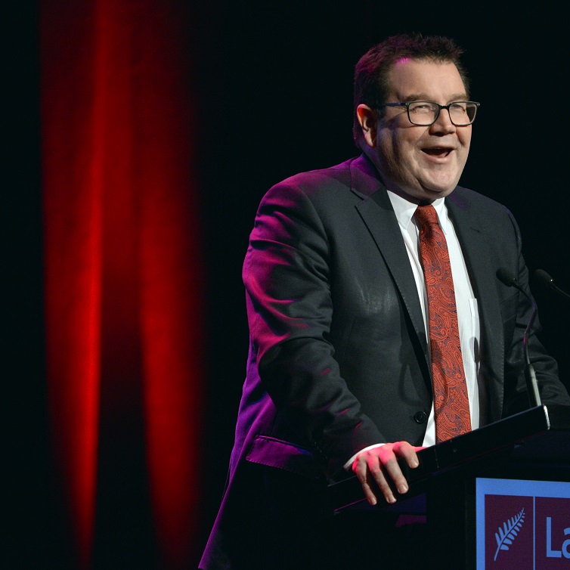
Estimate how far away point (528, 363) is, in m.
7.019
